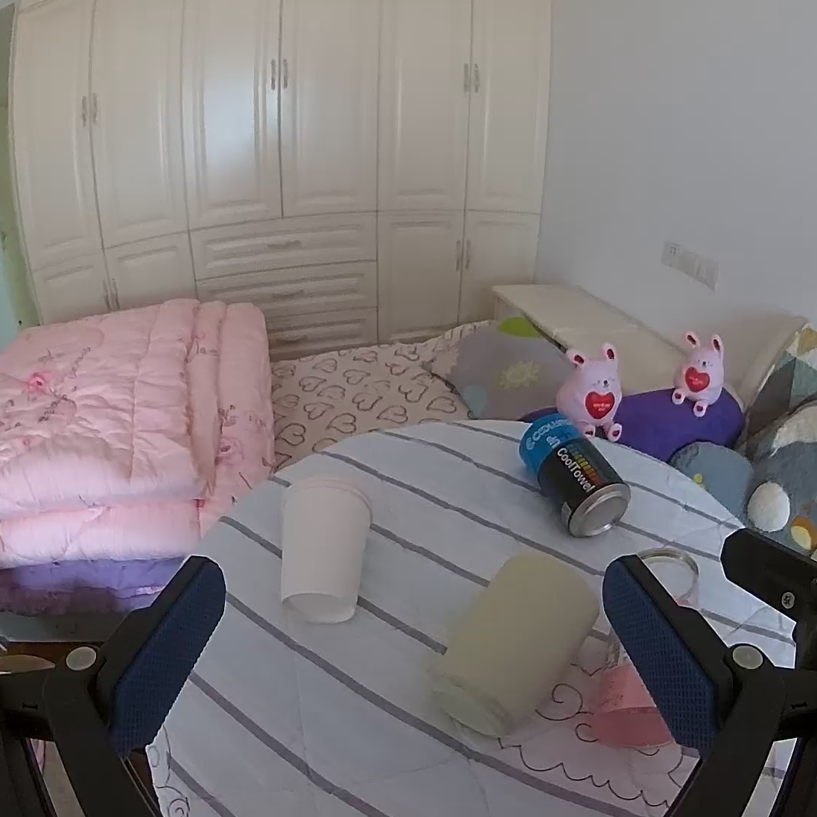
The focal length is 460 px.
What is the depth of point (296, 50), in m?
1.308
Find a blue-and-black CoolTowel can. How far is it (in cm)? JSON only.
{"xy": [571, 470], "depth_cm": 38.0}
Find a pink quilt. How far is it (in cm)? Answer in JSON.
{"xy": [108, 436], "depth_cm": 75.7}
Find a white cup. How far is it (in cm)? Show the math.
Position in the image: (328, 514)
Edges: (282, 550), (363, 550)
Size in pixels = 363 - 282 = 81 px
Real size ~ 5.9 cm
Depth = focal length * real size / size in pixels = 460 * 5.9 / 81 = 33.5 cm
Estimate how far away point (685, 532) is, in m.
0.382
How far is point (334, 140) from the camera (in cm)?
157.9
